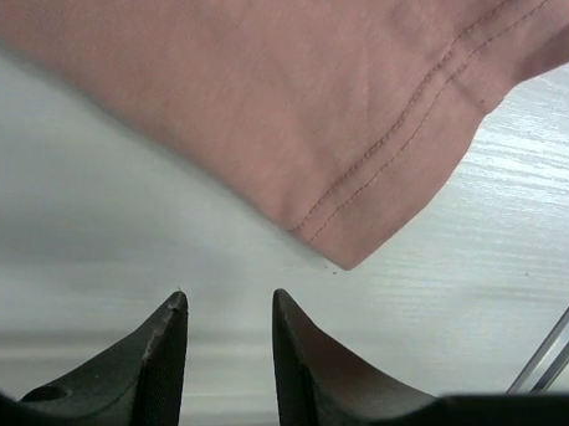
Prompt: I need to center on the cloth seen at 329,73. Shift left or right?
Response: Confirmed: right.

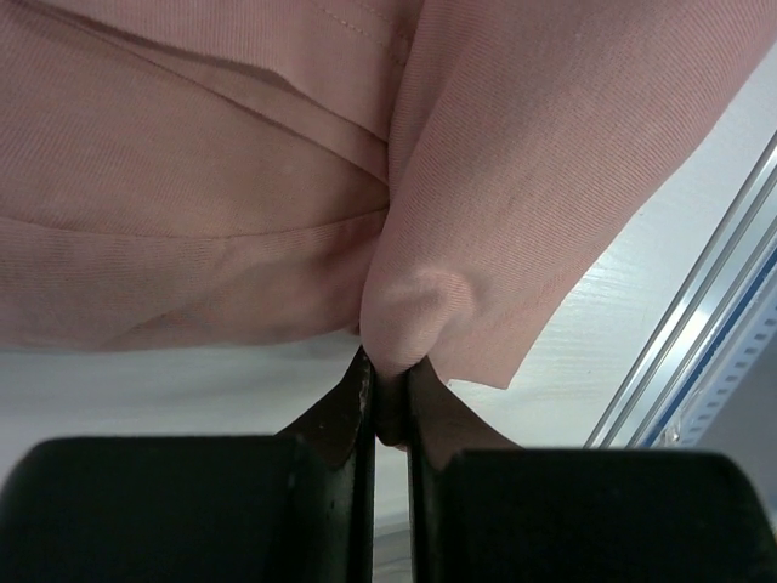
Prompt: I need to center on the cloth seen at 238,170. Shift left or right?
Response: Confirmed: left.

